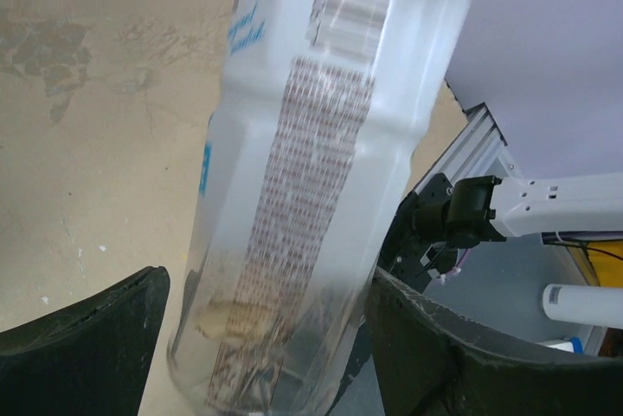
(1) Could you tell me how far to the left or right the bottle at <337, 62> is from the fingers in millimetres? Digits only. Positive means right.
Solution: 22
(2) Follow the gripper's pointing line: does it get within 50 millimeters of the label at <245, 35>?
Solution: No
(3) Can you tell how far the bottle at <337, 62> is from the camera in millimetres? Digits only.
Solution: 97
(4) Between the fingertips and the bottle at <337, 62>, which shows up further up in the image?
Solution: The bottle at <337, 62>
